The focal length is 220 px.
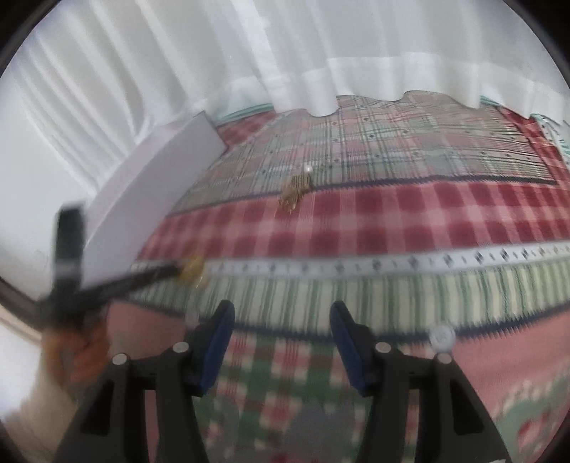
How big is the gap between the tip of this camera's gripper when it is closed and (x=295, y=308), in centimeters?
6.1

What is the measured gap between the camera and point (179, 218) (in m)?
0.341

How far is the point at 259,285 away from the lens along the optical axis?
212mm

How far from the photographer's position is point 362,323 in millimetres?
156

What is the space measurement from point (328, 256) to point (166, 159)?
12.46 inches

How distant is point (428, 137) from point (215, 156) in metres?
0.373

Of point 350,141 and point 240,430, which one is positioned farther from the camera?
point 350,141

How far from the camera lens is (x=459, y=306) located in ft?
0.412

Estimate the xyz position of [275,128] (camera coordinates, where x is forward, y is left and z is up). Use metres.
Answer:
(0.375, 0.010, 0.223)

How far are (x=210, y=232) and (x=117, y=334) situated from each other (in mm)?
239

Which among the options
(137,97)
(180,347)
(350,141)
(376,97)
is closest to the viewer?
(180,347)

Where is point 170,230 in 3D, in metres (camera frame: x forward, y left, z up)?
(0.332, 0.184, 0.025)

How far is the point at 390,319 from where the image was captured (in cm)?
14.8

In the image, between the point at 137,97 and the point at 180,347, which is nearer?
the point at 180,347

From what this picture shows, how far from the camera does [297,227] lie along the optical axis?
231 mm

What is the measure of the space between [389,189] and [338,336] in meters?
0.181

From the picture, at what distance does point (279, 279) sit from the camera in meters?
0.207

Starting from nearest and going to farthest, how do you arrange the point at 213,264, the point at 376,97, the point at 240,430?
the point at 240,430 → the point at 213,264 → the point at 376,97

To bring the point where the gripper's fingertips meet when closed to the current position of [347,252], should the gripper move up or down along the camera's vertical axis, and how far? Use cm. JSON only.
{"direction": "up", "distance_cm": 3.0}

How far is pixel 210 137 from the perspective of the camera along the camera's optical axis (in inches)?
14.45

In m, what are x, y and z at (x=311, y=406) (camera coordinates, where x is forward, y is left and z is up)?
(0.135, -0.023, -0.124)

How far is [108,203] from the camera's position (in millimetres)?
483

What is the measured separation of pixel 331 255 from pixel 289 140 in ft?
0.748

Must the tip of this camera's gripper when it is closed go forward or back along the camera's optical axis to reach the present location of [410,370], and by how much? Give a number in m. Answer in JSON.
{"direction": "back", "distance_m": 0.069}

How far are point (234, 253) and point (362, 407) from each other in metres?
0.201

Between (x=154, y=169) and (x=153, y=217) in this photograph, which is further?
(x=153, y=217)

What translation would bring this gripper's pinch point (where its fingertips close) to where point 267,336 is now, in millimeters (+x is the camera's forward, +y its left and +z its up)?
(52, 14, -43)
